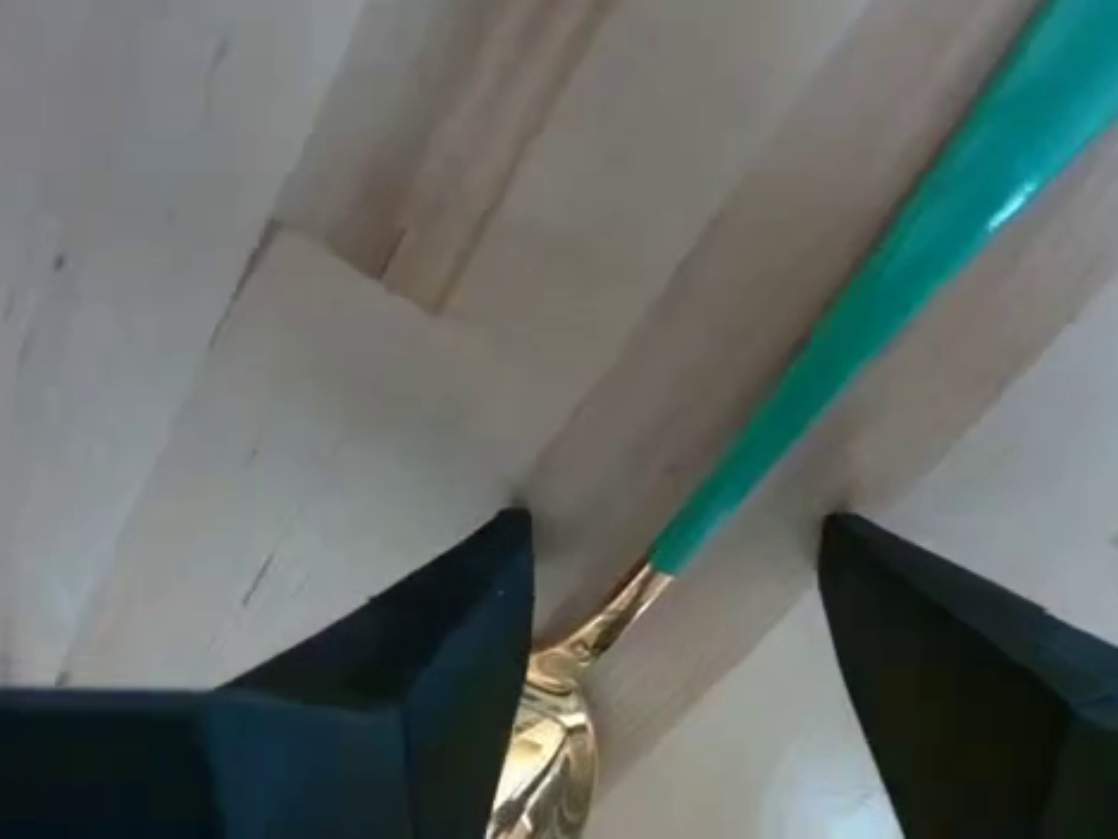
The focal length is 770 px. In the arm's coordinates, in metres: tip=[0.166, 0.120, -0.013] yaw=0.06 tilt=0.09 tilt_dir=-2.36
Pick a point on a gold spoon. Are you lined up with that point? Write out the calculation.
Gold spoon: pixel (556, 725)
Spot straight below the gripper: (686, 551)
Error right in the picture ~ -0.017 m
Error up in the picture ~ -0.024 m
Picture right, in the arm's axes = (cos(yaw), sin(yaw)) = (cos(0.06), sin(0.06)) = (0.998, 0.060)
Picture up, in the arm's axes = (-sin(yaw), cos(yaw)) = (-0.060, 0.998)
Move = error right * picture right + error up * picture up = -0.017 * (0.998, 0.060) + (-0.024) * (-0.060, 0.998) = (-0.016, -0.025) m
Goal = tip + move = (0.166, 0.120) + (-0.016, -0.025) = (0.150, 0.095) m
Distance to move = sqrt((-0.016)**2 + (-0.025)**2) = 0.030 m
Lined up (within 0.02 m)? 0.030 >= 0.02, so no
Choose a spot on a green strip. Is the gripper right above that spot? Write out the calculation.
Green strip: pixel (921, 244)
Spot straight below the gripper: (686, 551)
Error right in the picture ~ 0.023 m
Error up in the picture ~ 0.046 m
Picture right, in the arm's axes = (cos(yaw), sin(yaw)) = (cos(0.06), sin(0.06)) = (0.998, 0.060)
Picture up, in the arm's axes = (-sin(yaw), cos(yaw)) = (-0.060, 0.998)
Move = error right * picture right + error up * picture up = 0.023 * (0.998, 0.060) + 0.046 * (-0.060, 0.998) = (0.020, 0.047) m
Goal = tip + move = (0.166, 0.120) + (0.020, 0.047) = (0.186, 0.167) m
Distance to move = sqrt(0.020**2 + 0.047**2) = 0.051 m
Lined up (within 0.02 m)? 0.051 >= 0.02, so no
